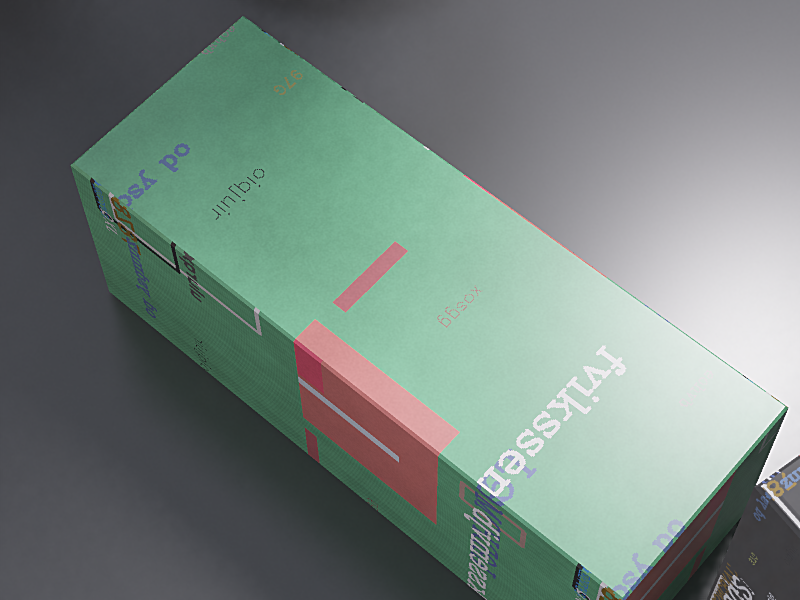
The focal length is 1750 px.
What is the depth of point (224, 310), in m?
0.485
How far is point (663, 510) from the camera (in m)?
0.438
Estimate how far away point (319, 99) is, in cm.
50.0
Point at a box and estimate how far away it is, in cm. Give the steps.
Position in the image: (421, 333)
Opposite edges: (114, 128), (709, 554)
Size in pixels = √((709 − 114)² + (554 − 128)²) = 732 px
True size ≈ 20.7 cm
Distance = focal length × true size ÷ size in pixels = 1750 × 20.7 ÷ 732 = 49.5 cm
